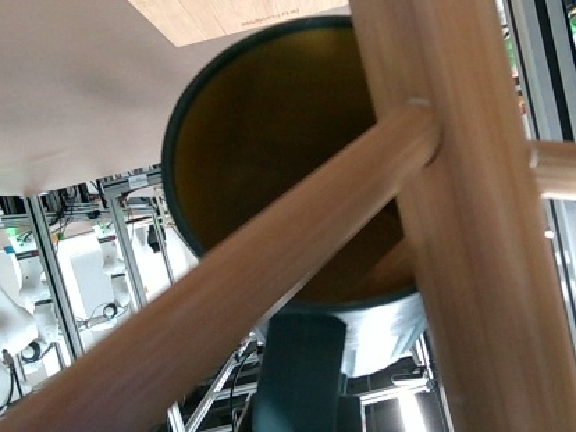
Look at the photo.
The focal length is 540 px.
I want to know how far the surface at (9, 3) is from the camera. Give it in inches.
19.6 in or so.
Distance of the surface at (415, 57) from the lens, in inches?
Estimated at 3.3 in.
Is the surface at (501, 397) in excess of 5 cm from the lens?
yes
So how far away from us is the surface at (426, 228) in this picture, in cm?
I'd say 8.8 cm.
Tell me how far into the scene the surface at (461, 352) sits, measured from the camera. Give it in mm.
I'd estimate 89 mm.
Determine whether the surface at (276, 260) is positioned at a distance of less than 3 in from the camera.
yes
